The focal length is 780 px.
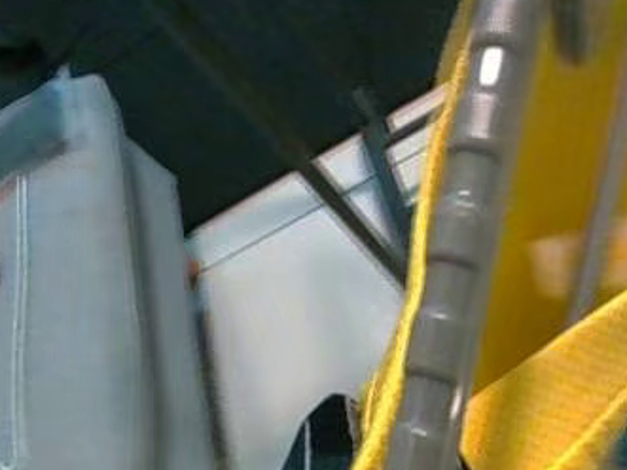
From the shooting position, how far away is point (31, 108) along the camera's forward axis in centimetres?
96.9

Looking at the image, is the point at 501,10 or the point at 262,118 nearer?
the point at 501,10

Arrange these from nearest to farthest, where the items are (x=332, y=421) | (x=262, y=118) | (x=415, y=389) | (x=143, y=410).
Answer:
1. (x=415, y=389)
2. (x=332, y=421)
3. (x=262, y=118)
4. (x=143, y=410)

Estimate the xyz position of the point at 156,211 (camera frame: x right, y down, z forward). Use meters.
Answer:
(-0.192, -0.028, 0.945)

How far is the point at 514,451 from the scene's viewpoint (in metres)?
0.10

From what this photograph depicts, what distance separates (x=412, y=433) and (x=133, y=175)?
35.54 inches

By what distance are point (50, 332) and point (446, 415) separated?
0.80 m

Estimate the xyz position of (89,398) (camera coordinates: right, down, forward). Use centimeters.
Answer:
(-22.0, 16.1, 74.3)

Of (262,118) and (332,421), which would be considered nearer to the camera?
(332,421)

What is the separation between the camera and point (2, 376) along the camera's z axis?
0.80 meters

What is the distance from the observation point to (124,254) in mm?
829

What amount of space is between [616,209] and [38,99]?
941 millimetres

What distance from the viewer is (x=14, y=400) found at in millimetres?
775

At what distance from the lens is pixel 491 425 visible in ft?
0.34

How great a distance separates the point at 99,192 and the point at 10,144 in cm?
16.9

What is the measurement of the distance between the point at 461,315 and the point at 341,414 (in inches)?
1.25

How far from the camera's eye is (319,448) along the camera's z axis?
0.276ft

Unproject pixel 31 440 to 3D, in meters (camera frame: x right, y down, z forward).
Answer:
(-0.281, 0.204, 0.745)

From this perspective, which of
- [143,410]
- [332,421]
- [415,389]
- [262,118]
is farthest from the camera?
[143,410]

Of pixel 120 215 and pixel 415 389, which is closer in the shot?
pixel 415 389

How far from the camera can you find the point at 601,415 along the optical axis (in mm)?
103

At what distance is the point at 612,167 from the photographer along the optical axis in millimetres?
133
